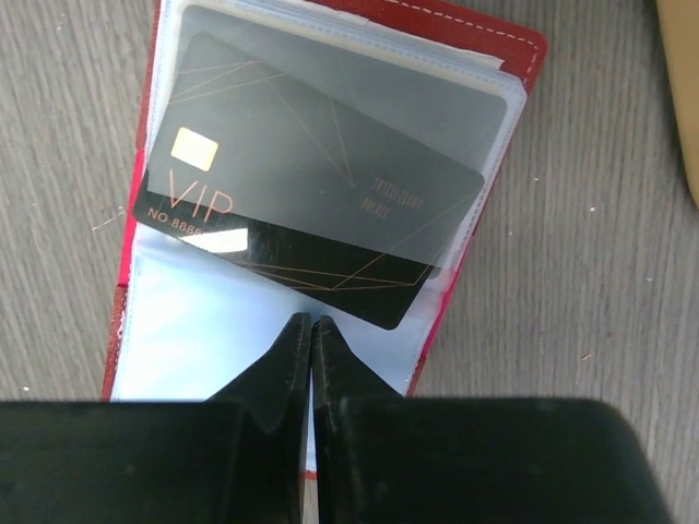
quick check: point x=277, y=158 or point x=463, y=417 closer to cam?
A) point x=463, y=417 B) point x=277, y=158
A) point x=463, y=417
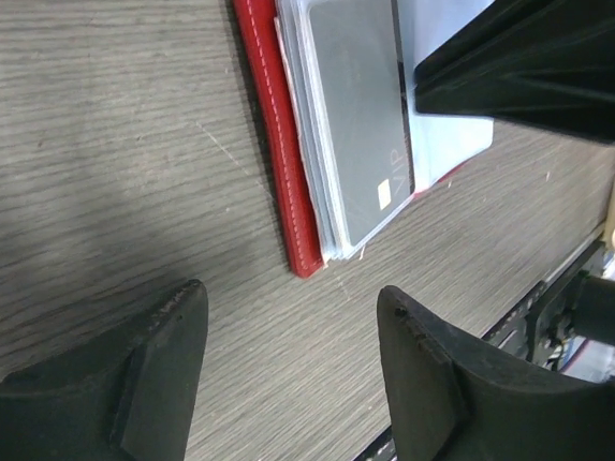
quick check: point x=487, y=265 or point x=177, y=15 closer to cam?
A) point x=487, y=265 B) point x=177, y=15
B) point x=177, y=15
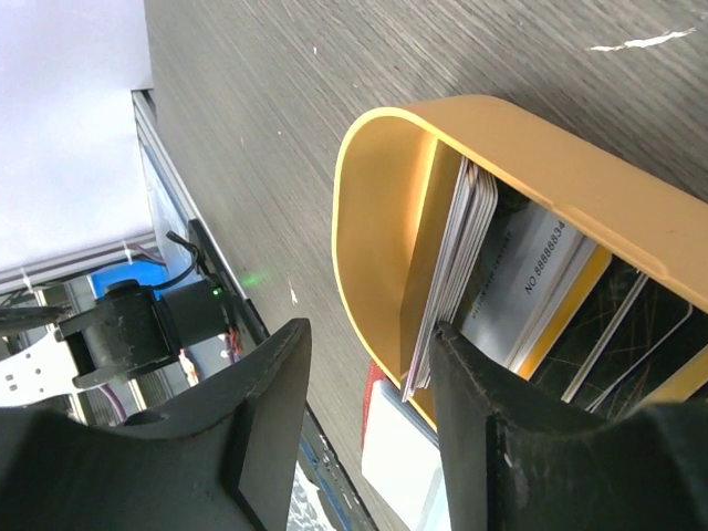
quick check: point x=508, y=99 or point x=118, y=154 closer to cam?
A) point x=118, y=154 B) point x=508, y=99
B) point x=508, y=99
